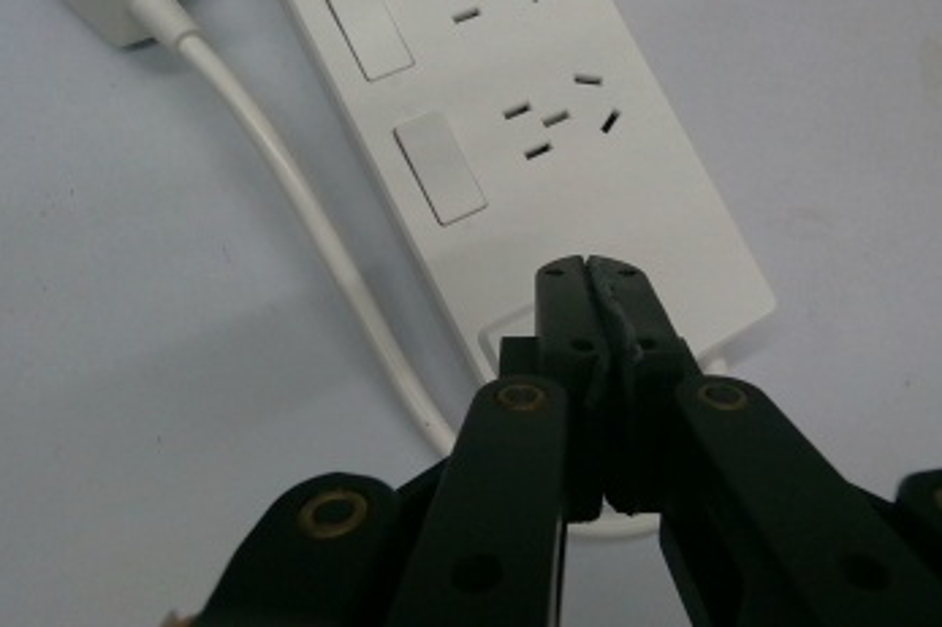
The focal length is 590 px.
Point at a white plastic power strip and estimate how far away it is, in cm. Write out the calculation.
Pixel: (541, 139)
Edges: (396, 220), (657, 86)
Apparent size = sqrt((657 - 396)^2 + (220 - 86)^2) = 293 px
Physical size: about 8.4 cm
Depth = focal length * physical size / apparent size = 590 * 8.4 / 293 = 16.9 cm
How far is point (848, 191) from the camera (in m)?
0.207
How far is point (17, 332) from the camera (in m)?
0.155
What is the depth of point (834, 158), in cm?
20.8
